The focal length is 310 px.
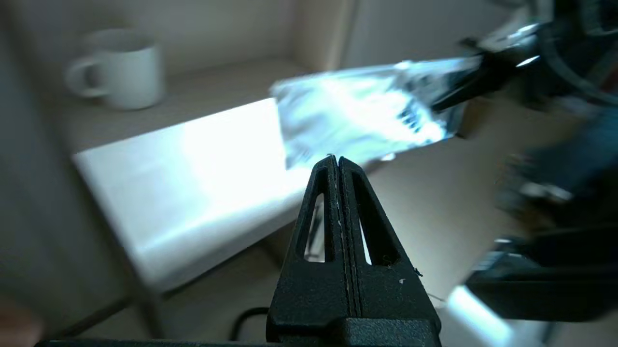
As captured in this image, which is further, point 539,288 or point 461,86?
point 461,86

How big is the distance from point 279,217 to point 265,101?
9.02 inches

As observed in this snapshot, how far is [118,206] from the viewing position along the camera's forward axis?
1.220ft

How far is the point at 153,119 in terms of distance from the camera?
18.71 inches

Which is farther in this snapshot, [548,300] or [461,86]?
[461,86]

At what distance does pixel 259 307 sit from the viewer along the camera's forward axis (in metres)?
1.09

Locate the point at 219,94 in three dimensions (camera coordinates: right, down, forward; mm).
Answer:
(-160, -151, 551)

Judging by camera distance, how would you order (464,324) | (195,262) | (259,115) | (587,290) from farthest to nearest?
(259,115) → (195,262) → (464,324) → (587,290)

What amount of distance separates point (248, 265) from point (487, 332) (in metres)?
0.99

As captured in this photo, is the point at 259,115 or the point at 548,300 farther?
the point at 259,115

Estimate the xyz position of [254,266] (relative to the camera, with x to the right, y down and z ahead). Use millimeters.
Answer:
(-210, 327, 1177)

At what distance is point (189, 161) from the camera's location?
426 millimetres

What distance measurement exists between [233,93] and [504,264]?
0.48 metres

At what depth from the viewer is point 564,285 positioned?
0.803 ft

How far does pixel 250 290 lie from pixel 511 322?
0.97 metres

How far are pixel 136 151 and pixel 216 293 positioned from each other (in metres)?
0.82

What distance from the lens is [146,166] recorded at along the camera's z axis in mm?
408

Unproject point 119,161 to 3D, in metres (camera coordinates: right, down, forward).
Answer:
(-0.253, -0.024, 0.411)

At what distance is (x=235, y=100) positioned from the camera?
54.4cm

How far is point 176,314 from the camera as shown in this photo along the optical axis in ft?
3.39

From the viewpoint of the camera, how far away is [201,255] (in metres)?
0.39

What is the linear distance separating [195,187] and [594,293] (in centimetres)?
40.4

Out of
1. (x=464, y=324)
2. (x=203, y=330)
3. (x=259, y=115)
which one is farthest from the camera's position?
(x=203, y=330)
